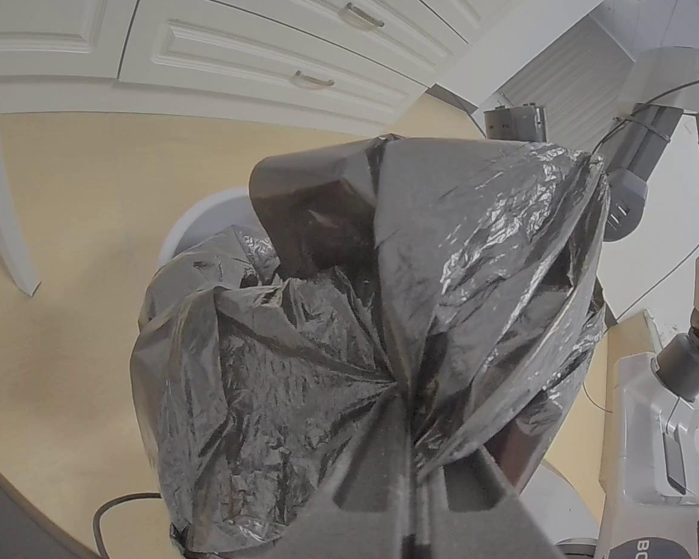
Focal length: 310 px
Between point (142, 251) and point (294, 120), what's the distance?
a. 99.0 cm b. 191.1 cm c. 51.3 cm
c
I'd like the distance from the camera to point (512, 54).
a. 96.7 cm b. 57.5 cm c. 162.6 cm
c
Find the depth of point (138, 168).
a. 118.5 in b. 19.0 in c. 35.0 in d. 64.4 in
b
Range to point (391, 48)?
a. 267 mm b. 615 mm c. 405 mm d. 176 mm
b
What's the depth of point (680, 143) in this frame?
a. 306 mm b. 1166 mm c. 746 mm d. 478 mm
b
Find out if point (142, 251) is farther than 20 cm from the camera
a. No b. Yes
b
